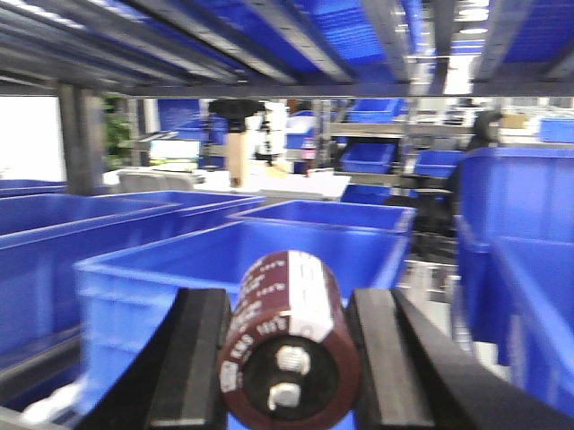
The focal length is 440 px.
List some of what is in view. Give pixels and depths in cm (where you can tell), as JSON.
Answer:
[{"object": "cylindrical capacitor", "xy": [291, 313], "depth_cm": 9.7}, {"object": "blue bin", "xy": [162, 270]}]

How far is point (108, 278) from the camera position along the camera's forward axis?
1.552 ft

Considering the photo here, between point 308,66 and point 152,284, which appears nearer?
point 152,284

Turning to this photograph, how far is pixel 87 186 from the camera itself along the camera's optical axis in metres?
1.271

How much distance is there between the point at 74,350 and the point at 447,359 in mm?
739

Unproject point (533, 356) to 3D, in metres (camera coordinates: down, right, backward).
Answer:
(0.144, 0.225, -0.404)

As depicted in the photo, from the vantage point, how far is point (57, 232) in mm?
648

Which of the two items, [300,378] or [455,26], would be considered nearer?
[300,378]

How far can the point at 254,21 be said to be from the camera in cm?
77.0

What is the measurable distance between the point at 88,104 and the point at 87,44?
0.359m

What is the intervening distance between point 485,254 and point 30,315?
0.715 metres

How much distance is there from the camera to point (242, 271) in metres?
0.840

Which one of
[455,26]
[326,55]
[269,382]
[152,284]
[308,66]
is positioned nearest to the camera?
[269,382]

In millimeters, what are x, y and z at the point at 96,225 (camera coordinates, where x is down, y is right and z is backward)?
(42, -304, -717)

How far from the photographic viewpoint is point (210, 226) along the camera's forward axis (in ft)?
3.325

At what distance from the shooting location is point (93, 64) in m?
1.113

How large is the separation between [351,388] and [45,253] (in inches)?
24.95

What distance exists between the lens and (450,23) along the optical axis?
2.406ft
